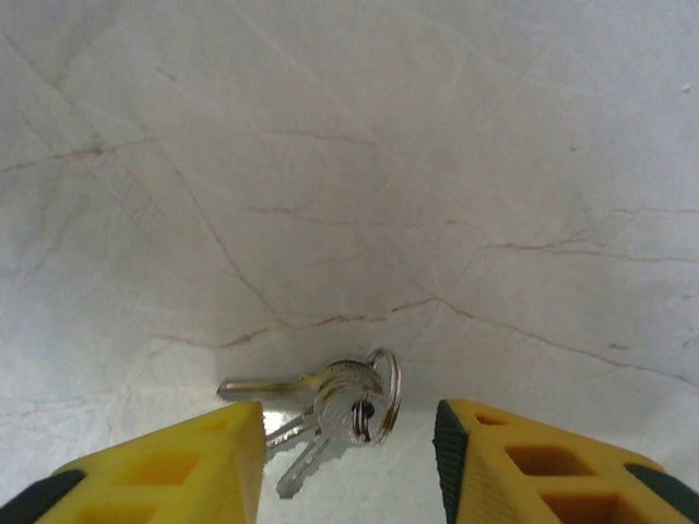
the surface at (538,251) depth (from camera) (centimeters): 9.3
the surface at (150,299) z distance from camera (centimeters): 10.2
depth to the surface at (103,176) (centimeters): 9.7
